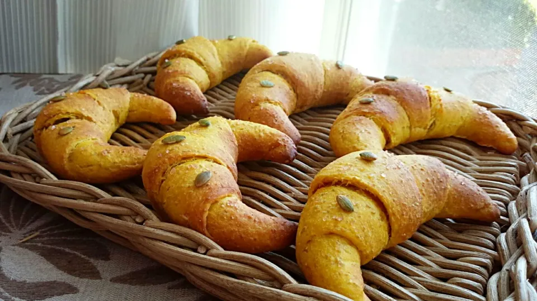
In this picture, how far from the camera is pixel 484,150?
Looks like 0.556m.
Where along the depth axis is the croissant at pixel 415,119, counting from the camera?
It's roughly 0.538m from the lens.
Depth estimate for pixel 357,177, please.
Roughly 0.439m.
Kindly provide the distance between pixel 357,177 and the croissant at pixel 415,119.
0.119m
